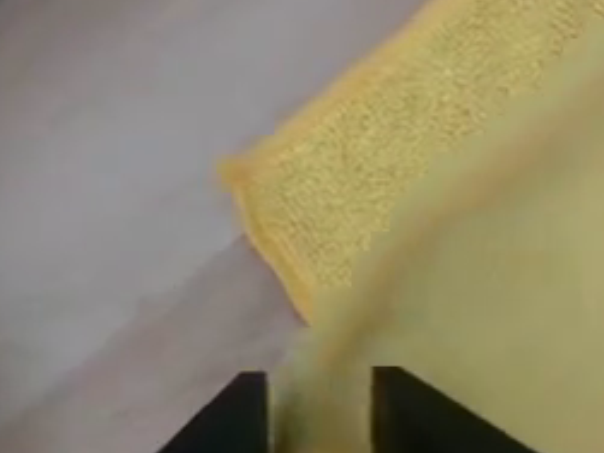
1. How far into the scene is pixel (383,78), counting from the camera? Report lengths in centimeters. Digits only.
18.8
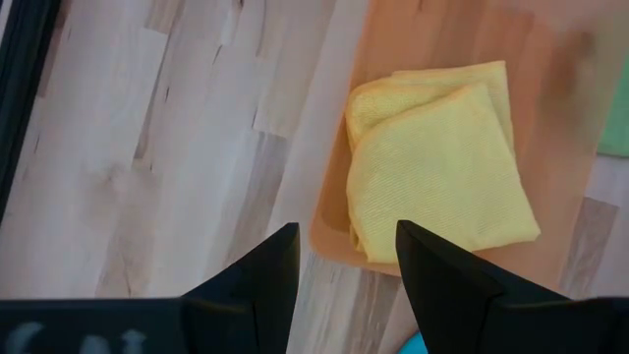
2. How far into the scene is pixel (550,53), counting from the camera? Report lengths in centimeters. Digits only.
28.6
